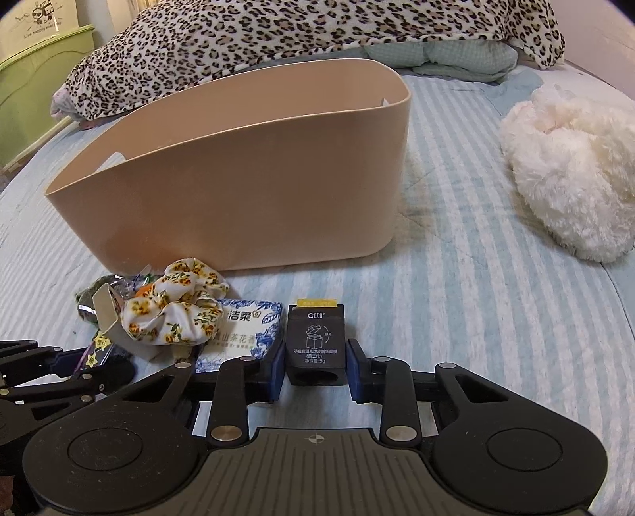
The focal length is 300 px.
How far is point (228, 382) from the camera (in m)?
0.080
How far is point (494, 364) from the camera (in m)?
0.158
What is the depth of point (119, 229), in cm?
18.0
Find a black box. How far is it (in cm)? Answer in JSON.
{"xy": [316, 341], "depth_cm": 13.3}
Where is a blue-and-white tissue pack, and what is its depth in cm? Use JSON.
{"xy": [246, 329], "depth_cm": 17.1}
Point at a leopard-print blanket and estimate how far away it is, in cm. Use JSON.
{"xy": [298, 35], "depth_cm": 48.8}
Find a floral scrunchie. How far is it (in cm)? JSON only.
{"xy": [178, 301], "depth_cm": 16.6}
